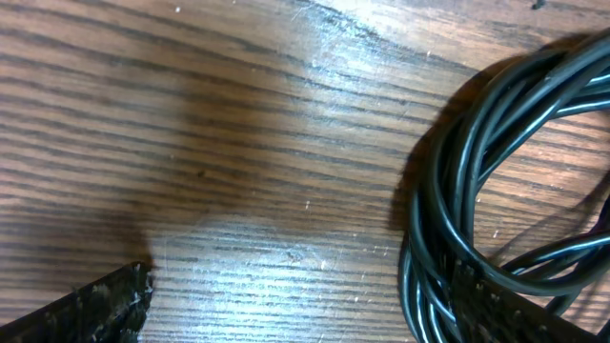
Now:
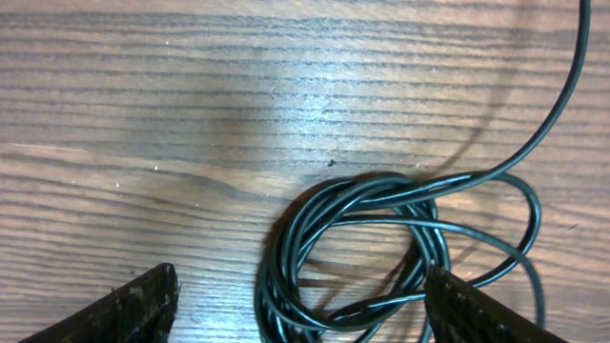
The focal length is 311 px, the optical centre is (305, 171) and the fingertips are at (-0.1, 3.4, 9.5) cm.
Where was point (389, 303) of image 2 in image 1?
[603, 242]
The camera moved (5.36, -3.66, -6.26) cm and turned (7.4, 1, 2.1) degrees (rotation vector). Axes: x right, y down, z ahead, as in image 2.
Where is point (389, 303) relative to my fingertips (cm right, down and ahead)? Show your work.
In image 1: (603, 242)
Lens distortion: small
Without the rotation = (603, 242) rotated by (-7.4, -1, -2.1) degrees = (606, 273)
Shift in x = 606 − 389 = 217 px
Pixels from centre = 606 − 305 = 301 px
Depth = (focal length × move right − pixels from centre × move ahead) ÷ shift = (311 × 5.36 − 301 × (-6.26)) ÷ 217 = (1666.96 − (-1884.26)) ÷ 217 = 3551.22 ÷ 217 = 16.4 cm
Right of the camera = (x − centre x) × depth ÷ focal length = (389 − 305) × 16.4 ÷ 311 = 4.4 cm
Down from the camera = (y − centre y) × depth ÷ focal length = (303 − 171) × 16.4 ÷ 311 = 7.0 cm
Offset = (right, down, depth) − fingertips = (4.4, 7.0, 16.4) − (-0.1, 3.4, 9.5) = (4.5, 3.6, 6.9) cm
Between the fingers? no
